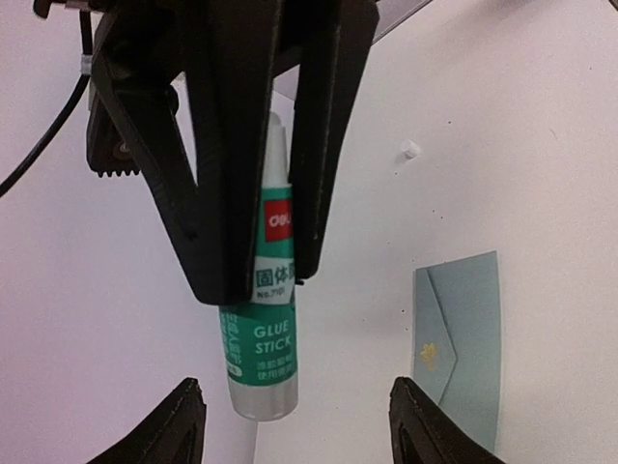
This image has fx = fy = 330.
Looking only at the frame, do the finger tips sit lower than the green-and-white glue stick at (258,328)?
Yes.

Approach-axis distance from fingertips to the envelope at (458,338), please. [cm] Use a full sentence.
The gripper's remaining advance to be level with the envelope at (458,338) is 16.8 cm.

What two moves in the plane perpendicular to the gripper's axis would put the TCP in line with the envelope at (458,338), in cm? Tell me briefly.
Shift 16.9 cm right and 15.3 cm down.

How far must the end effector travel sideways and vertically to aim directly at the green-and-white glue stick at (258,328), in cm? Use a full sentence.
To face the green-and-white glue stick at (258,328) head-on, the hand should translate 0.9 cm left and 3.7 cm up.

